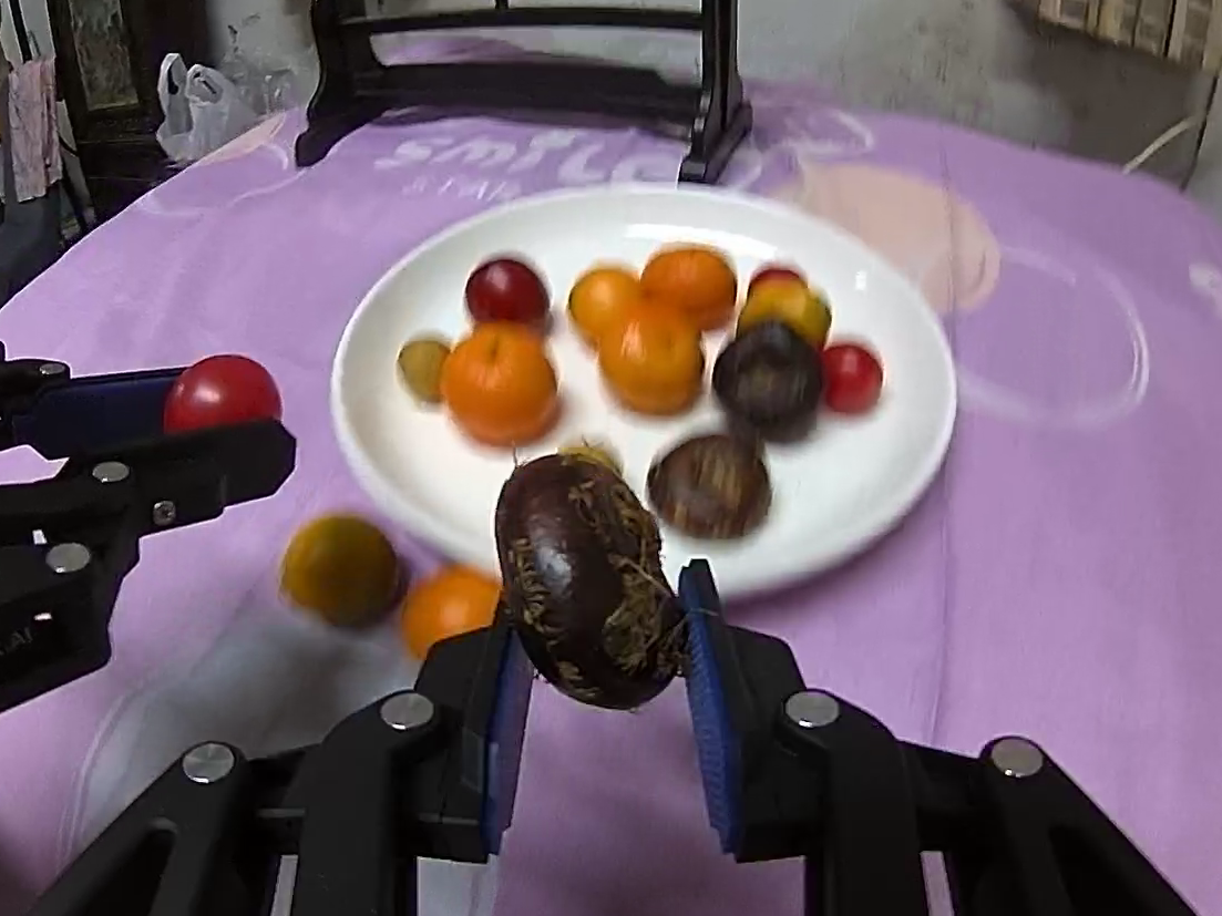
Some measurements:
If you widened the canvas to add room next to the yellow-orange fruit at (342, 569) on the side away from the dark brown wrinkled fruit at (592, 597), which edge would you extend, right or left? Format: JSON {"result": "left"}
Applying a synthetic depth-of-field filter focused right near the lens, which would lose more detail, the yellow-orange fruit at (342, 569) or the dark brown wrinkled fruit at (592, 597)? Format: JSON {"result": "the yellow-orange fruit"}
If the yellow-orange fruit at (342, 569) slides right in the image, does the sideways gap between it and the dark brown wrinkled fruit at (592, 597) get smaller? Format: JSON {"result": "yes"}
